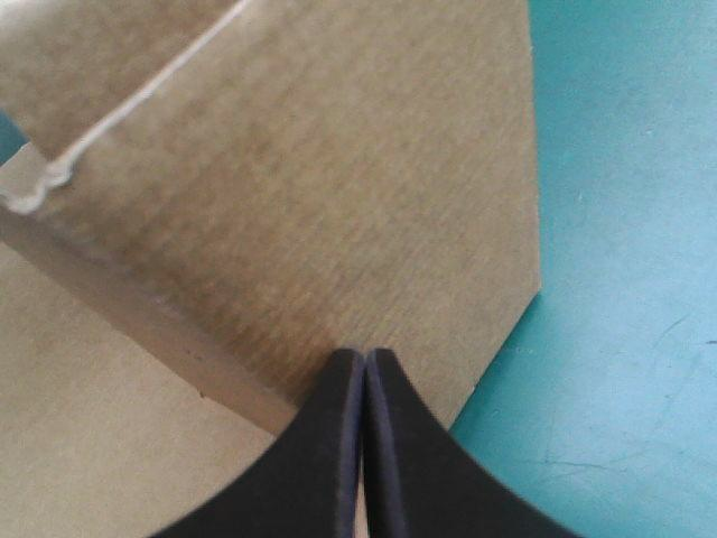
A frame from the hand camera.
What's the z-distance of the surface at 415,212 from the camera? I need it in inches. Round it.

Close to 5 inches.

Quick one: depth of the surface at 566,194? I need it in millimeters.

It's 251 millimeters away.

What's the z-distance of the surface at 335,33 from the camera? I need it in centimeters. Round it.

8 centimeters or so.

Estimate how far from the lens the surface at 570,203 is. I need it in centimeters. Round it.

The surface at 570,203 sits about 25 centimeters away.

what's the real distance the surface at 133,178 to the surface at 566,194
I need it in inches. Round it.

About 9 inches.

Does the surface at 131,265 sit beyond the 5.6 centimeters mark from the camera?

yep

